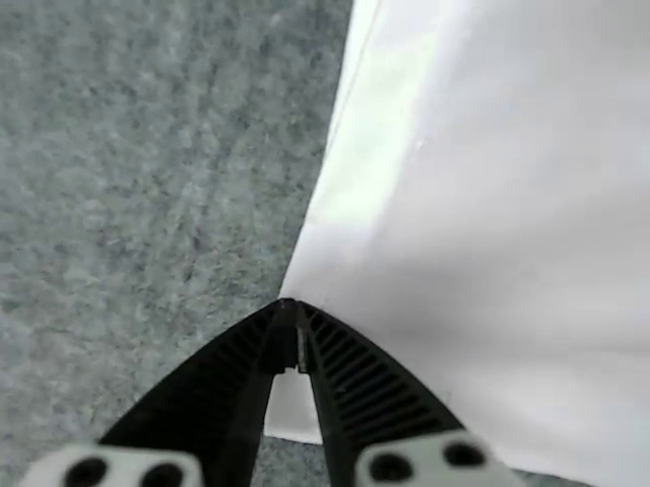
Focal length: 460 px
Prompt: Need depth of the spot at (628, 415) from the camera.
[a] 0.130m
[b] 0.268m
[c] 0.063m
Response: a

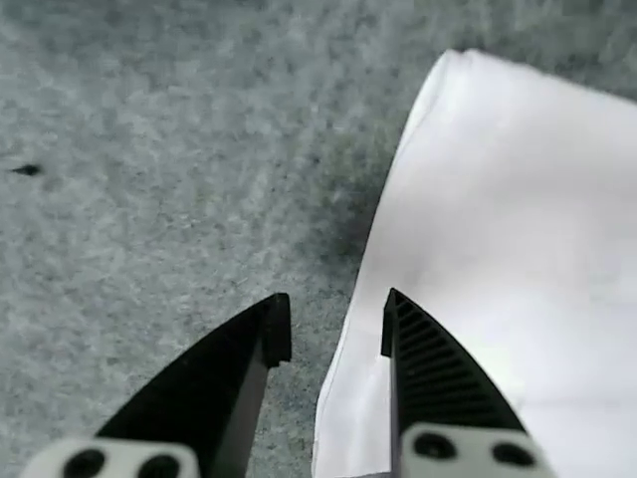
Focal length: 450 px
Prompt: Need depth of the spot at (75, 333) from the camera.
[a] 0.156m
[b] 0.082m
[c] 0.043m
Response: a

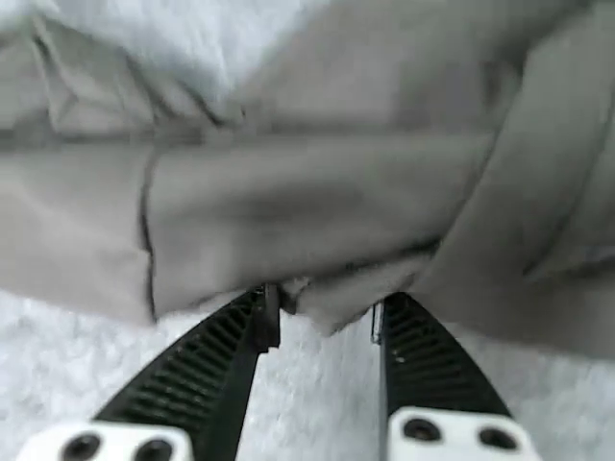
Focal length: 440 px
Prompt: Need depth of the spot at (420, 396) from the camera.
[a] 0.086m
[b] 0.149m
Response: a

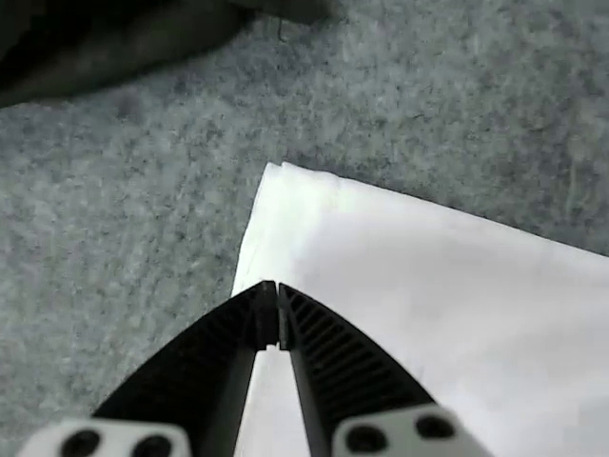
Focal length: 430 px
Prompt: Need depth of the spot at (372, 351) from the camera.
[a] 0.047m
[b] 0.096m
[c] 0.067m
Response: b

